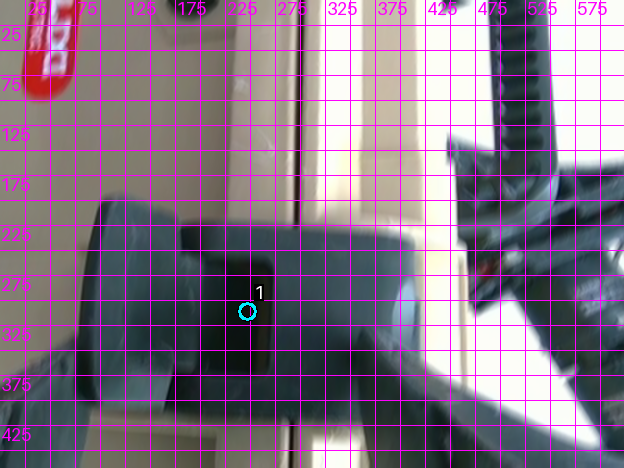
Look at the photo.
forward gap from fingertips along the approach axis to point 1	2 cm
